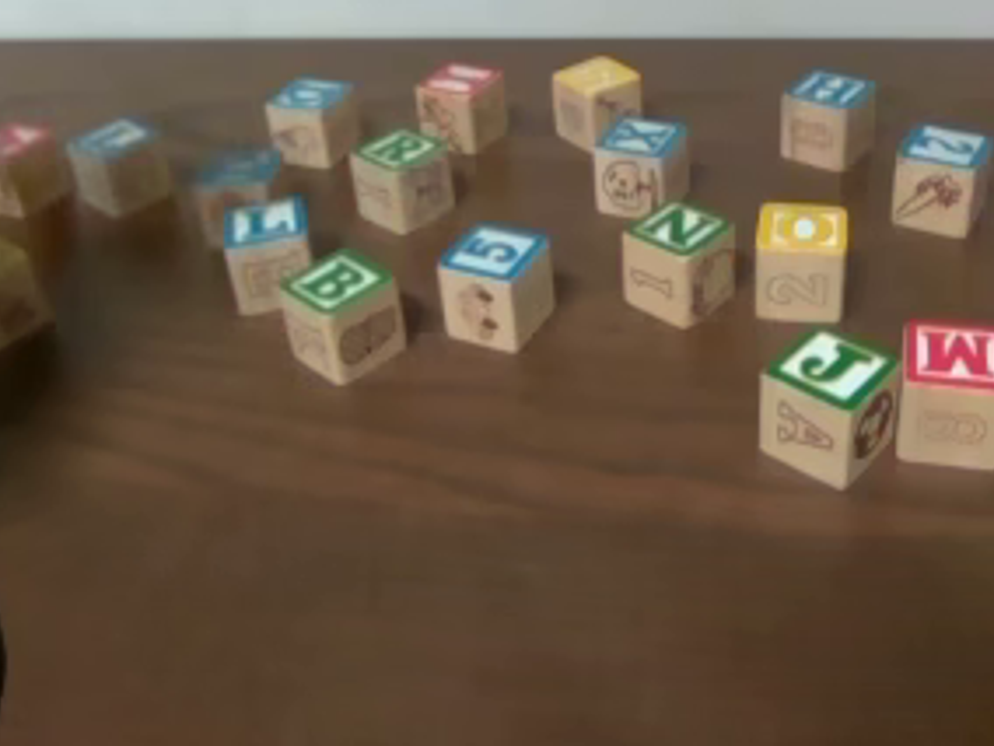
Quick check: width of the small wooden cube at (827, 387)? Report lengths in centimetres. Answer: 4 cm
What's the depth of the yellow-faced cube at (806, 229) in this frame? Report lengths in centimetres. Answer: 39 cm
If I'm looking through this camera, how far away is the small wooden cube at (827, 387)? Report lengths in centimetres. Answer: 32 cm
